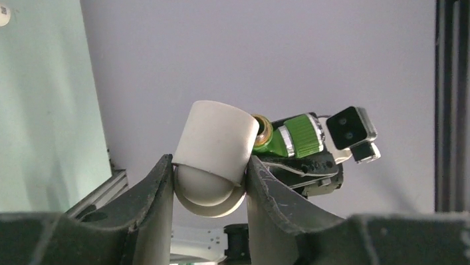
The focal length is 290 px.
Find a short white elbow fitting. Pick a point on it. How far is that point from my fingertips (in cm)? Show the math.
Where the fingertips would meet: at (213, 160), depth: about 14.9 cm
Short white elbow fitting: at (213, 153), depth: about 12.4 cm
Ahead = object depth - fingertip depth = 12.4 - 14.9 = -2.5 cm
Right of the fingertips: about 0.0 cm
Down from the fingertips: about -0.6 cm
Distance = sqrt(ahead^2 + right^2 + down^2) = sqrt((-2.5)^2 + 0.0^2 + (-0.6)^2) = 2.6 cm
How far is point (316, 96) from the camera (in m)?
0.819
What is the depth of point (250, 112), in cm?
84.1
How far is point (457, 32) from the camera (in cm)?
212.2
